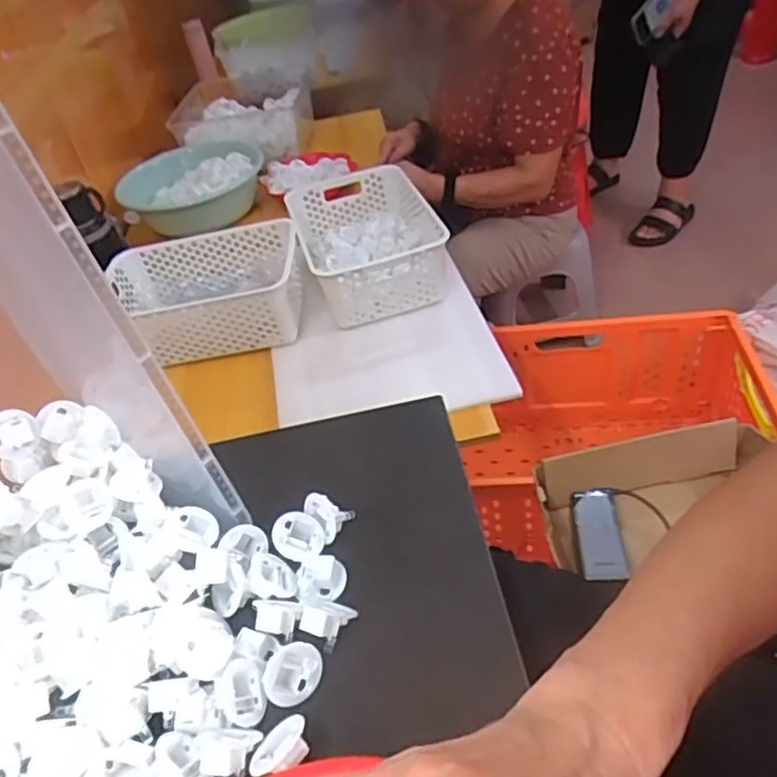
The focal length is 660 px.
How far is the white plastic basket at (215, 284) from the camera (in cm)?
105.4
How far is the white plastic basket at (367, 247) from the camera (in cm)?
110.2
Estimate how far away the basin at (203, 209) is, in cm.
141.7
